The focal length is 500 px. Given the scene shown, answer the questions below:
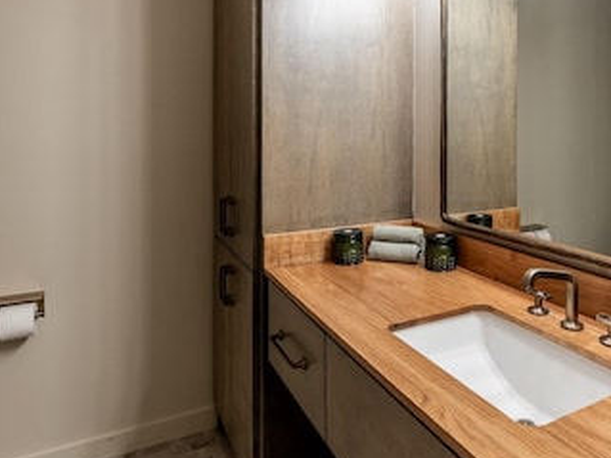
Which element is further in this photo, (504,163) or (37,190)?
(37,190)

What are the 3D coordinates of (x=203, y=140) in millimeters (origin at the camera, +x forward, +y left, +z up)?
(2305, 419, 399)

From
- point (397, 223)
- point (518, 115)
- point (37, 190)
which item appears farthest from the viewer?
point (37, 190)

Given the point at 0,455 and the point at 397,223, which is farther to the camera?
the point at 0,455

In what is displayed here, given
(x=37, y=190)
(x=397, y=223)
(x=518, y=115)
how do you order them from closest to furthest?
1. (x=518, y=115)
2. (x=397, y=223)
3. (x=37, y=190)

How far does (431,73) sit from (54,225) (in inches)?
61.8

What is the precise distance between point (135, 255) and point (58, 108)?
2.13ft

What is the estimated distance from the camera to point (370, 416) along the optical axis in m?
0.94

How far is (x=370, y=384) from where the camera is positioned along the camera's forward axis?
94cm

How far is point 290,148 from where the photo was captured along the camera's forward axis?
1.64 meters

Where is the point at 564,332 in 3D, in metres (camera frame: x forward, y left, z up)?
(1.02, -0.56, -0.23)

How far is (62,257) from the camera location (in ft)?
7.29

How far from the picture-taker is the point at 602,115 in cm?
108

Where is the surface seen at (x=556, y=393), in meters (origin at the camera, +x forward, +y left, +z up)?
(1.00, -0.53, -0.35)

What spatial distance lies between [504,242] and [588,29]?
0.63 meters

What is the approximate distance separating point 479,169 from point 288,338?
0.77 m

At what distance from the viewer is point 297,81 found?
1.62 metres

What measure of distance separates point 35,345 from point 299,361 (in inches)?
53.1

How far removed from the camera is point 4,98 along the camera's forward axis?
82.2 inches

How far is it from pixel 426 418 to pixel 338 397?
1.17ft

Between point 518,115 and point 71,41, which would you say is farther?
point 71,41

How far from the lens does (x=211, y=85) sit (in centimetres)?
226

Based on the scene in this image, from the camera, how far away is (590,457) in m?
0.63
